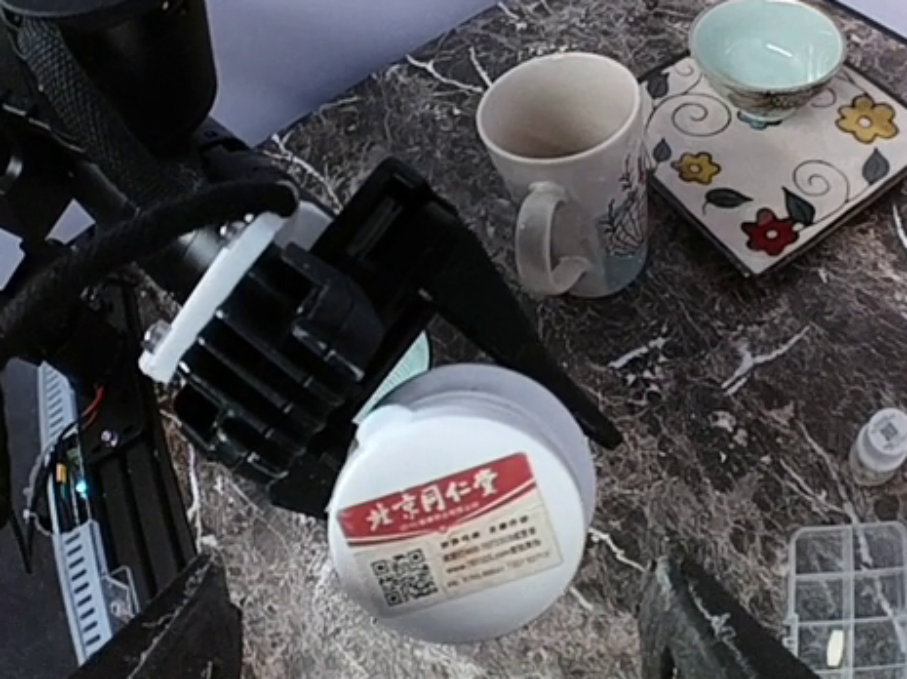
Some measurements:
[request] Suppose the cream mug is moved to where the small bottle near (882, 445) now sits. Which way does it go in the image, right or left?
[reply] right
[request] A robot computes the horizontal offset from the small bottle near (882, 445) to the cream mug in image pixels, with x increasing rightward. Is that offset negative or positive?
[reply] negative
[request] With only the camera's flash as light, would the cream mug receive less flash light than the small bottle near (882, 445)?
[reply] yes
[request] To slide the square floral plate near (771, 188) toward the centre of the photo, which side of it should you push on, right or left?
[reply] right
